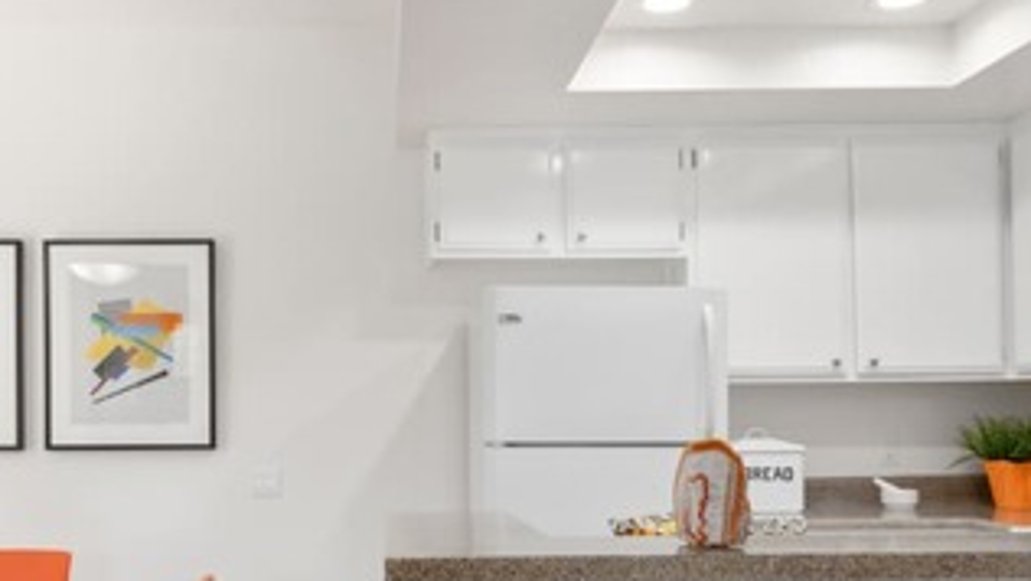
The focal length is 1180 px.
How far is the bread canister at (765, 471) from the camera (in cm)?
387.1
